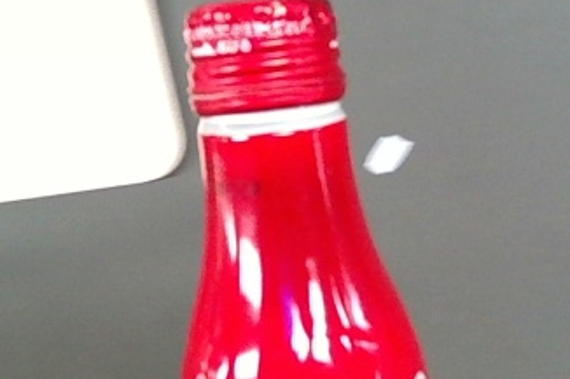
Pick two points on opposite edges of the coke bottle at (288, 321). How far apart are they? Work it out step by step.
Physical span ≈ 4.0 cm
Edge pixels: (193, 323), (408, 320)
Span in the image = √((408 − 193)² + (323 − 320)²) = 215 px
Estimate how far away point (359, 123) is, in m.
0.52
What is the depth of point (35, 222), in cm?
57.0
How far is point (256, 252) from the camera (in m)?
0.12
